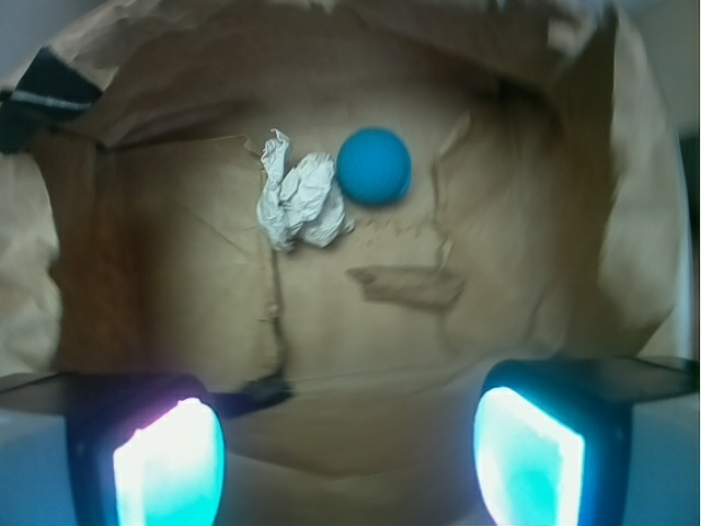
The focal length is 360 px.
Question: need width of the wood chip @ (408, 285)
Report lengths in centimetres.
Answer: 2.2 cm

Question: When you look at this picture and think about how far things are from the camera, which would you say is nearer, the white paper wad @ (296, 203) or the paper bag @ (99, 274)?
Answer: the white paper wad

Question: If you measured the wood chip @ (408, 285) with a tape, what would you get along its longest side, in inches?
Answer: 2.2 in

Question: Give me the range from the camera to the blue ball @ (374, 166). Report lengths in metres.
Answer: 0.181 m

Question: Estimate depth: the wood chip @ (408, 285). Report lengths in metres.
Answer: 0.205 m

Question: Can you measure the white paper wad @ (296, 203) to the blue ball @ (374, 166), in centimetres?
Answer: 4.4 cm

